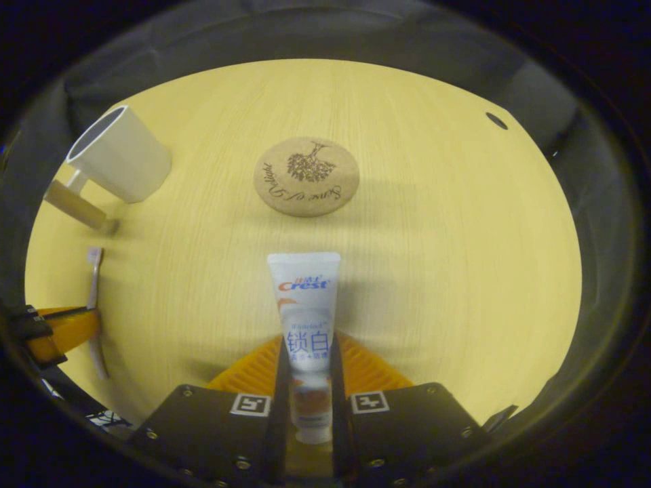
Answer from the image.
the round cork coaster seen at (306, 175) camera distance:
17.9 centimeters
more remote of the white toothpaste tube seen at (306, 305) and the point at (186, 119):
the point at (186, 119)
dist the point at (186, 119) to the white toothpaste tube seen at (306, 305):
30.2 centimeters
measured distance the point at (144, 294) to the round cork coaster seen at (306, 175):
18.8 centimeters
